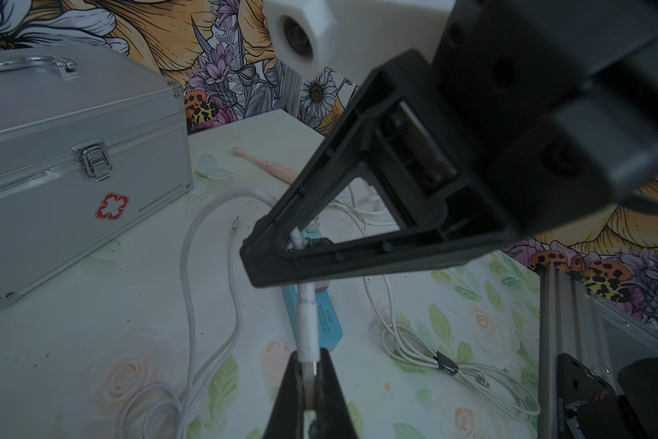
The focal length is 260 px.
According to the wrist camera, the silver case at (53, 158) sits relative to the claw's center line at 28 millimetres up.
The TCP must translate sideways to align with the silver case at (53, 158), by 245 millimetres to the left.
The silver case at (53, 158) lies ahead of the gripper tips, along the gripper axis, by 179 millimetres.
